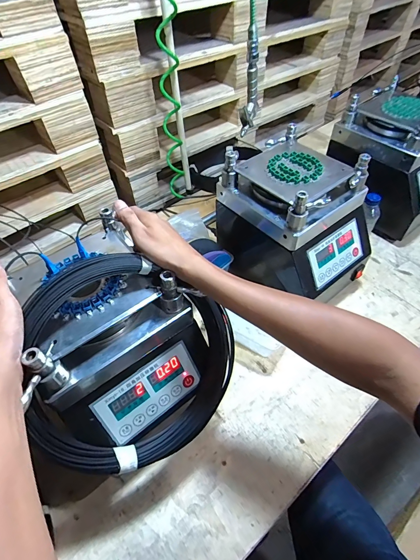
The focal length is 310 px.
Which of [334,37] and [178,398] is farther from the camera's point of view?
[334,37]

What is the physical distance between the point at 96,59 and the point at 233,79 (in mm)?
459

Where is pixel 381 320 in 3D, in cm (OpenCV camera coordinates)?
(38.9, 9.2, 69.4)

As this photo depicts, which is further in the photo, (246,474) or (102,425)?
(246,474)

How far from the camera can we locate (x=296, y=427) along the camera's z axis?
55.2cm

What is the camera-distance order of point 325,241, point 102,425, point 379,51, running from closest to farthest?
1. point 102,425
2. point 325,241
3. point 379,51

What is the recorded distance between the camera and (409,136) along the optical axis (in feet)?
2.273

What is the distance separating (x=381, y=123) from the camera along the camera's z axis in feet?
2.415

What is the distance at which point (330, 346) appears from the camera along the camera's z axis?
1.059 feet

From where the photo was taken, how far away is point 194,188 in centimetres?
105.2

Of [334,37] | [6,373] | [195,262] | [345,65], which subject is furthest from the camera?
[345,65]

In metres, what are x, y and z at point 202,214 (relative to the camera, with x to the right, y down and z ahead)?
(-0.023, -0.208, 0.976)

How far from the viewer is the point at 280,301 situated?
0.346 m

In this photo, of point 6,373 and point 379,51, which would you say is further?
point 379,51

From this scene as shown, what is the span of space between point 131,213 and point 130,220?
1.3 centimetres

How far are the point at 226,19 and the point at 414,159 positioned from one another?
655 mm

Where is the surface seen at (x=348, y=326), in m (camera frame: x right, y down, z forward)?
(0.146, 0.049, 0.322)

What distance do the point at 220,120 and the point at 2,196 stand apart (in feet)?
2.544

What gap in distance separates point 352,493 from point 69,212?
109.5 cm

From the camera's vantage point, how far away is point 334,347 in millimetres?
321

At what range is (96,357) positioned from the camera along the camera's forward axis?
1.281 feet

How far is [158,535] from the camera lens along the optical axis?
0.460 m

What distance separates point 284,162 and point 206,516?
0.630m
